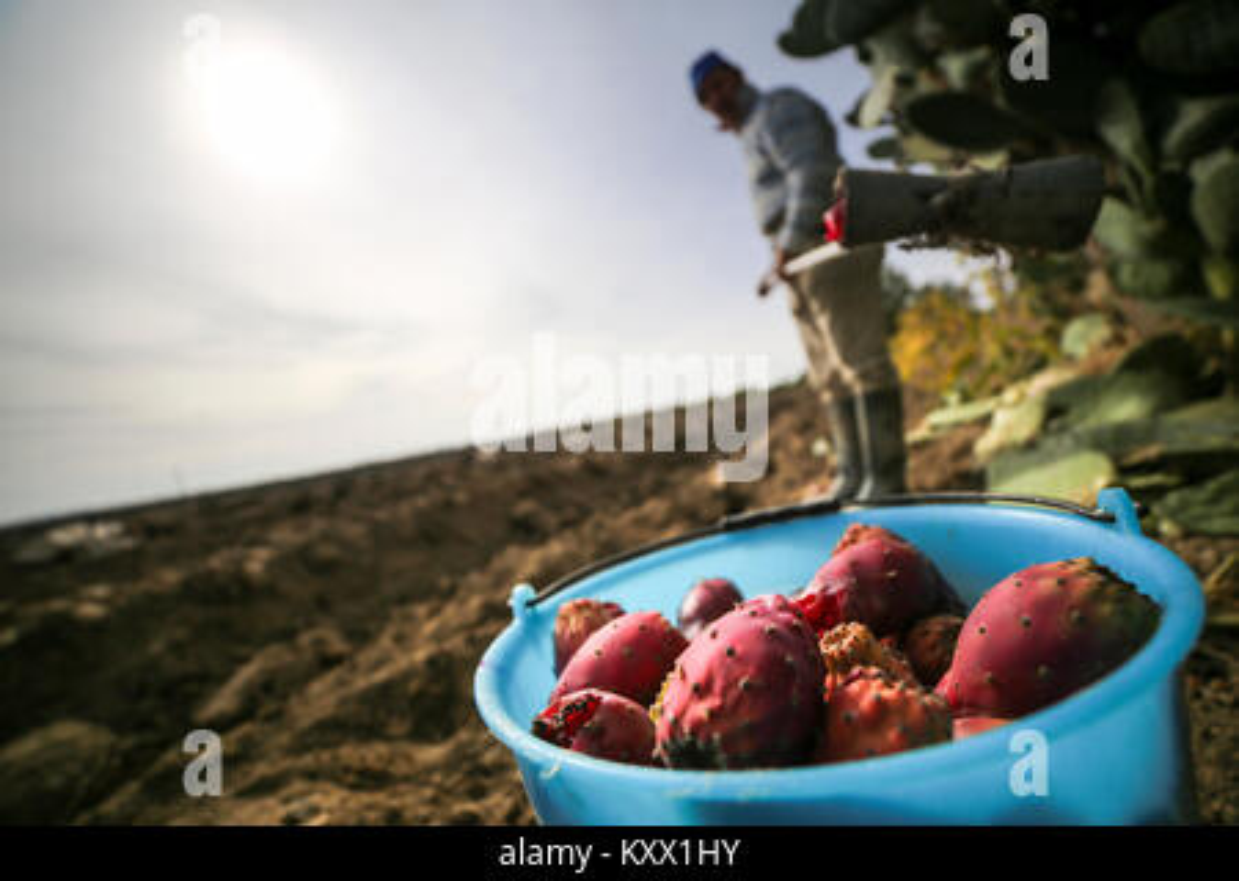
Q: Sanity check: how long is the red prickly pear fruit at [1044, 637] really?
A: Roughly 95 millimeters
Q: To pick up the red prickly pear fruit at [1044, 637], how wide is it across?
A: Roughly 57 millimeters
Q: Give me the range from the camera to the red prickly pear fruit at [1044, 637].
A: Roughly 335 millimeters
